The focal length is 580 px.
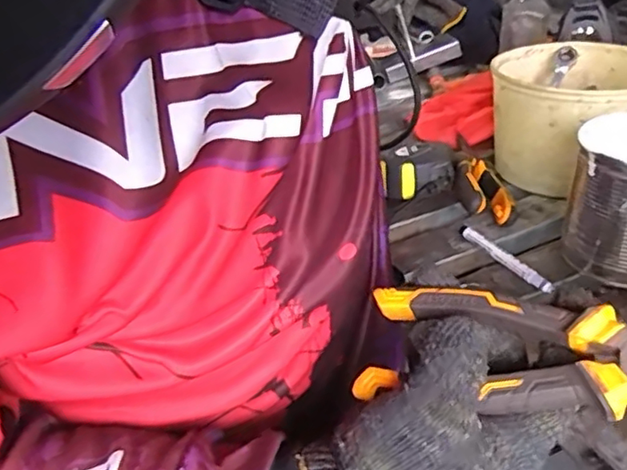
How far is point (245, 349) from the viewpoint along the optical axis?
309 mm

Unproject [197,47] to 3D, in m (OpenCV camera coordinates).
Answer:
(-0.044, -0.071, 0.221)

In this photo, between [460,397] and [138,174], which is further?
[460,397]

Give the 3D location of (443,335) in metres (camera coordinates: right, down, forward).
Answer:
(0.063, 0.049, 0.283)

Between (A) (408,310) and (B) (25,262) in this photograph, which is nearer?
(B) (25,262)

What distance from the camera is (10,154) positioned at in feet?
0.636

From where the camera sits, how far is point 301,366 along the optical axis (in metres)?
0.364

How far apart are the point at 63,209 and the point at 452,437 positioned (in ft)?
0.608

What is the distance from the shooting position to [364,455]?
26.5cm

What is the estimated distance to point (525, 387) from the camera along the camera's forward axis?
0.269 metres

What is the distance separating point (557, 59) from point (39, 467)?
0.623m

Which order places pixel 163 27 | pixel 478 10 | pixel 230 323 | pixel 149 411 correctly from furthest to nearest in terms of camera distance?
pixel 478 10
pixel 149 411
pixel 230 323
pixel 163 27

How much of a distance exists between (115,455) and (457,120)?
22.55 inches

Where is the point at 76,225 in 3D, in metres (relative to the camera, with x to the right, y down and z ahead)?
(-0.091, -0.004, 0.225)

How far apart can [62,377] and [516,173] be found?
0.478 meters

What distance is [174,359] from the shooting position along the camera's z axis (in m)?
0.303

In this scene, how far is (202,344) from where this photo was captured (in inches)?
11.95

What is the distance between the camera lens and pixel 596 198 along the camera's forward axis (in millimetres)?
458

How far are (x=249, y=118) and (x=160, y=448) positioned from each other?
19.0cm

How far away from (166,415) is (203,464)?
5.7cm

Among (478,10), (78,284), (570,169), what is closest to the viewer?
(78,284)

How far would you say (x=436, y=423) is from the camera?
0.826ft

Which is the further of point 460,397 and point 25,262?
point 460,397
